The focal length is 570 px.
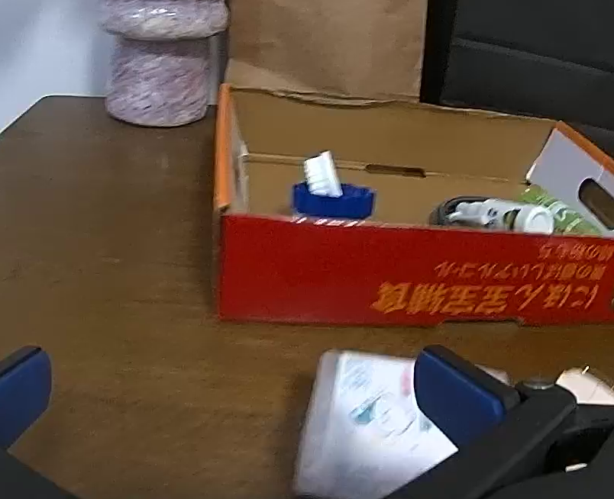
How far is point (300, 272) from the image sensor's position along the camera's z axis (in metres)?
0.300

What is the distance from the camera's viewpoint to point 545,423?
0.086 m

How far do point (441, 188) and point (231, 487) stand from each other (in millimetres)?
364

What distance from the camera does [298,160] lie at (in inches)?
20.12

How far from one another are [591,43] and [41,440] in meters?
0.592

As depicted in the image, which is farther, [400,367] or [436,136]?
[436,136]

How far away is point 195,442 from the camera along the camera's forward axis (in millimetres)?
243

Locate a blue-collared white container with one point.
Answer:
[331,194]

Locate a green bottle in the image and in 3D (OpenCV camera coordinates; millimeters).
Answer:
[568, 217], at (213, -23, 428)

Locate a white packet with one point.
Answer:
(358, 426)

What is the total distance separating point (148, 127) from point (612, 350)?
0.465 m

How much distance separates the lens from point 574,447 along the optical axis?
0.090m

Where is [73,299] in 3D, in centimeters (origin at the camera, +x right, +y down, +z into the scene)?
(-13.5, 3.1, 31.2)

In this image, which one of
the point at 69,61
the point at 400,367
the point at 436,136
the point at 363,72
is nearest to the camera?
the point at 400,367

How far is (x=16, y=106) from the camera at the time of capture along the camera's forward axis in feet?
2.123

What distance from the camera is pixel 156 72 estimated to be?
0.525 metres

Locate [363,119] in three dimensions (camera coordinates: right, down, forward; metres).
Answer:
(0.051, -0.115, 0.499)

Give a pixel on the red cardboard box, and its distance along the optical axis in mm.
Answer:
(442, 281), 316 mm

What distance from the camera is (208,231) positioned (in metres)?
0.398

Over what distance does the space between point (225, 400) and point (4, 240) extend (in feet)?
0.658

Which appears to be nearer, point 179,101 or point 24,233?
point 24,233

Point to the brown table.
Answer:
(85, 236)

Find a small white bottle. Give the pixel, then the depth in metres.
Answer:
[511,214], 0.382 metres
